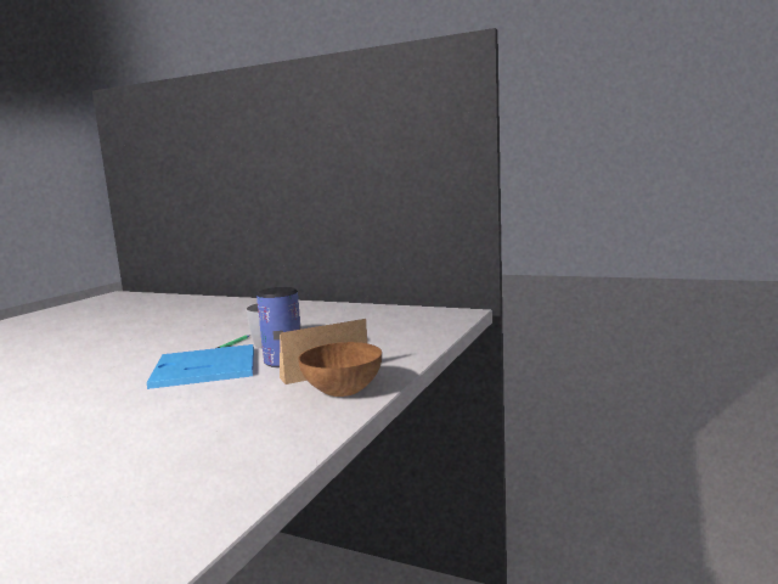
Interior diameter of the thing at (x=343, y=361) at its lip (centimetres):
11 cm
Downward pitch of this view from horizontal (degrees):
12°
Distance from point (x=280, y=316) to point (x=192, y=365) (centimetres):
17 cm
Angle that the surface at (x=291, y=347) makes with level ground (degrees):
90°
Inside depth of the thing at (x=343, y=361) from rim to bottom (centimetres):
4 cm
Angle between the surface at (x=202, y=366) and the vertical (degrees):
90°
